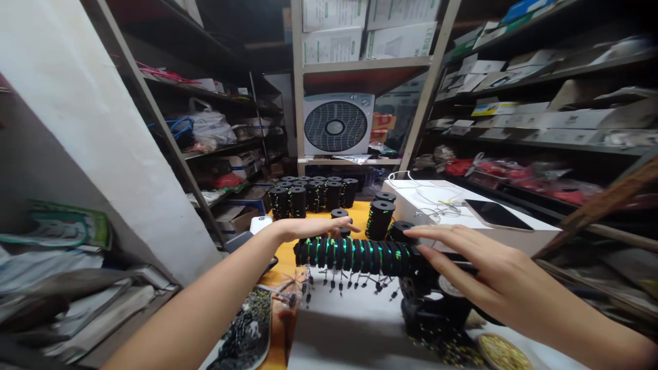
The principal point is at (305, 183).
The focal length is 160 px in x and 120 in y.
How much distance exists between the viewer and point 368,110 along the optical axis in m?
0.69

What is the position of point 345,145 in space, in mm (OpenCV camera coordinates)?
(186, -236, 759)

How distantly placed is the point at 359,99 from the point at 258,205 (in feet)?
3.84

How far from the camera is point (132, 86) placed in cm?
57.5

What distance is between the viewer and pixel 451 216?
1.292 feet

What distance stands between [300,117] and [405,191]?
0.52 m

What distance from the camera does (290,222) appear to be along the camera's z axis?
0.25 metres

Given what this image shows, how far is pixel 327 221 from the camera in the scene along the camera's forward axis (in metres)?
0.26

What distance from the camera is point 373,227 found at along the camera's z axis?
453mm

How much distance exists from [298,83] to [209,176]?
3.194 feet

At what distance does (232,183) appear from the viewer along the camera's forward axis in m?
1.24

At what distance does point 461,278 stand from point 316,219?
17.1 cm

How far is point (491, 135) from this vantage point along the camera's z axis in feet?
3.76

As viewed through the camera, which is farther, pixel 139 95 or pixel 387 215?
pixel 139 95

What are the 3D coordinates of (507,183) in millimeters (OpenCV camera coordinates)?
(1343, -2, 1084)

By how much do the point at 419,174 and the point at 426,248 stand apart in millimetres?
2046

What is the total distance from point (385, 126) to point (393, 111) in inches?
95.23

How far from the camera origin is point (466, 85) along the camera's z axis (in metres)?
1.24

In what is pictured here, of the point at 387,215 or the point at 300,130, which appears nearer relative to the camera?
the point at 387,215

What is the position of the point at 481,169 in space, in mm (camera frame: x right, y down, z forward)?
(1306, -143, 1211)
